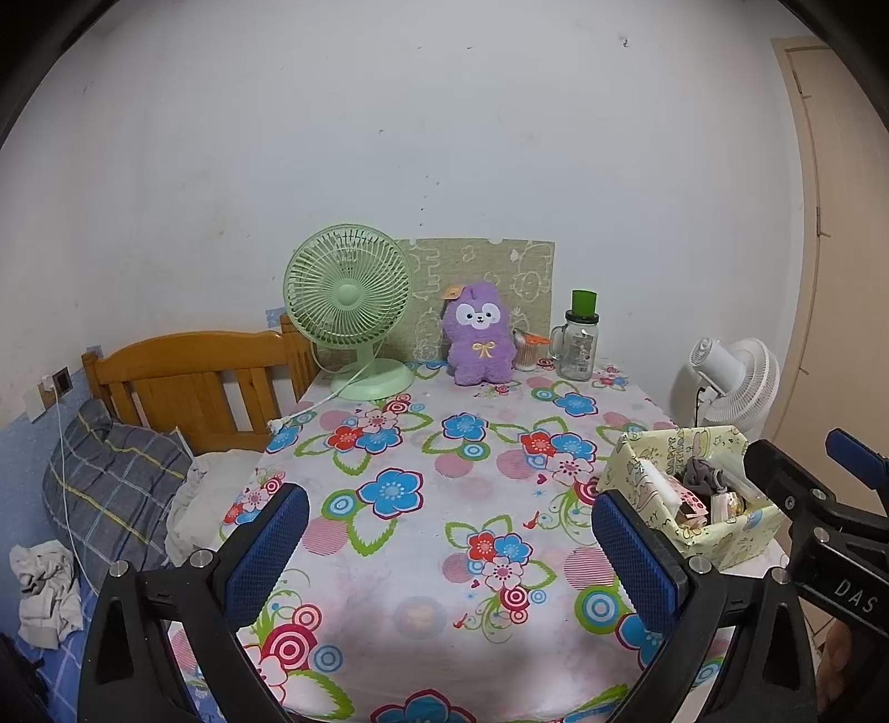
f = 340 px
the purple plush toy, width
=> 127 mm
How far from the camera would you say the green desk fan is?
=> 500 mm
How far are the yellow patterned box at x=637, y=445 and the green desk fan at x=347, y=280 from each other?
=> 466 mm
